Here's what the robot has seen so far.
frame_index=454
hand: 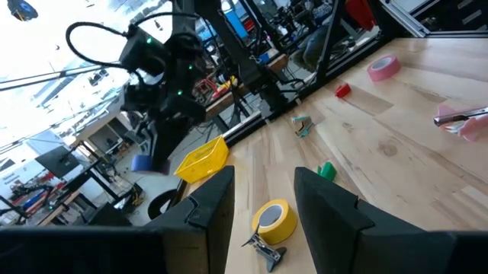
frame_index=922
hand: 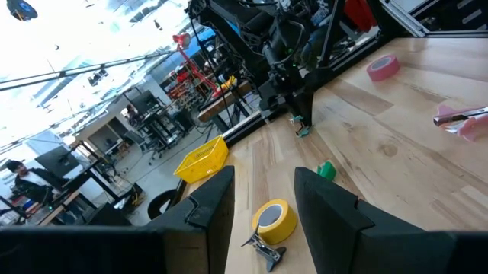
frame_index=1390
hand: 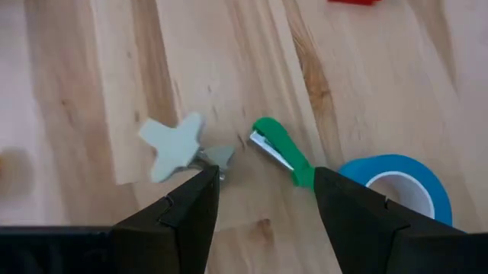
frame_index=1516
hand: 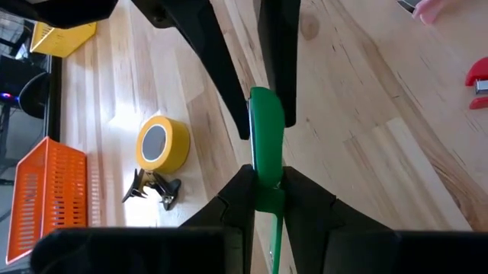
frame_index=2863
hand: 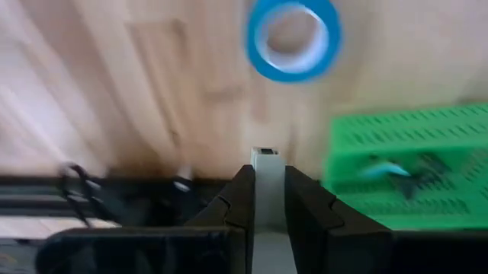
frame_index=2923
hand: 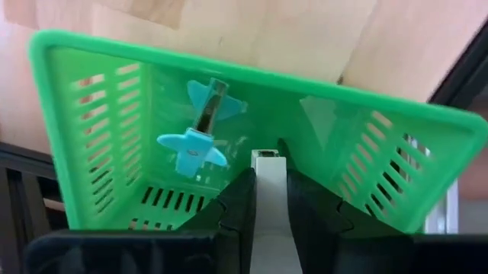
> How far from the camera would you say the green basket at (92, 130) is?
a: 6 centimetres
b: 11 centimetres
b
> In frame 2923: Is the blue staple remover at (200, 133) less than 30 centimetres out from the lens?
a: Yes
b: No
a
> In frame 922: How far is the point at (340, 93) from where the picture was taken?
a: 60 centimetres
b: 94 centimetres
a
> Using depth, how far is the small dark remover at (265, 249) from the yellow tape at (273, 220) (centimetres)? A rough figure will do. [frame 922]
4 centimetres
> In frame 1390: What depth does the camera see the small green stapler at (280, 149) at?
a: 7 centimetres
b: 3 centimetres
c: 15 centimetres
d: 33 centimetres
c
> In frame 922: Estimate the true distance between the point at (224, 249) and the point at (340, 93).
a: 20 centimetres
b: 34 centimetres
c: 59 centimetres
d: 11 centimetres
c
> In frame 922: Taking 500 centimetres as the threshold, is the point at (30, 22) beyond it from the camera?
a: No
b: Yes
a
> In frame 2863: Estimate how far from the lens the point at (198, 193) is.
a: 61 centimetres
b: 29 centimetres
b
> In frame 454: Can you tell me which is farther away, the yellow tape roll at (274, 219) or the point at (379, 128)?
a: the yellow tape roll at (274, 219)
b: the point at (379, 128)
b
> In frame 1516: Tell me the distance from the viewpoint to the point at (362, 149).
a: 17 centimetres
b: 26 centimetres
a
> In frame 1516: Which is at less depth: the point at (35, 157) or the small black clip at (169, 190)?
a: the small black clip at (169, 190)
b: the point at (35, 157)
a
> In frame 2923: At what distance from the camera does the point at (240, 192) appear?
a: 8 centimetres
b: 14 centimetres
a
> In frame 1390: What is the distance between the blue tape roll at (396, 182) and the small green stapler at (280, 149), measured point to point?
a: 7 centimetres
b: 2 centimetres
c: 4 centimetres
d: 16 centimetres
a
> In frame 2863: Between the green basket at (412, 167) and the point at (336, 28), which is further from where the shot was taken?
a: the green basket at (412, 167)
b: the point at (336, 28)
a
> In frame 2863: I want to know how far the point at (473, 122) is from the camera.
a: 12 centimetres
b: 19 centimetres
b
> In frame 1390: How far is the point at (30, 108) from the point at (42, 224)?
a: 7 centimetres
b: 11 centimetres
a
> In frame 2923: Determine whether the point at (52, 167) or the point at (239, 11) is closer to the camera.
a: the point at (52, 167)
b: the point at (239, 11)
b
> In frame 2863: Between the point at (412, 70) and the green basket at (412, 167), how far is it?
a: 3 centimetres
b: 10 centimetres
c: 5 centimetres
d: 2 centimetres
b
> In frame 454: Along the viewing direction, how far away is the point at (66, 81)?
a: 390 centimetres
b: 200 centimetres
a
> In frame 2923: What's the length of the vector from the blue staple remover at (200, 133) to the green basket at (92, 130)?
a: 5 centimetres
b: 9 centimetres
a
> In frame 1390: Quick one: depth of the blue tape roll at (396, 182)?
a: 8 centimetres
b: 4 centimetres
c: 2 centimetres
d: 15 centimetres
d
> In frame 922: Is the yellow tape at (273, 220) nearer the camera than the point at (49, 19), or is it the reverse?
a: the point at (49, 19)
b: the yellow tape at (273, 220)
b
